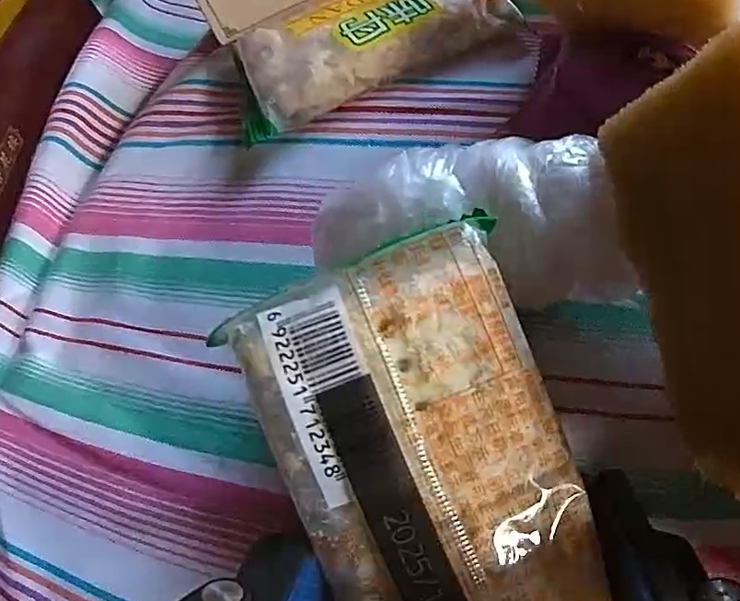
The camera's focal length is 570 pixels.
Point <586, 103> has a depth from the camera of 137 mm.
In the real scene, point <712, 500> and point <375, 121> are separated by 149 mm, point to point.
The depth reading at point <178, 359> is 154 mm.
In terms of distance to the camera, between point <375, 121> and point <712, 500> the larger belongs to point <375, 121>.
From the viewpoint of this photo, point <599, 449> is 117 mm away.
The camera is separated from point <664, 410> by 117 mm.
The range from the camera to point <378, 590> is 89 mm.
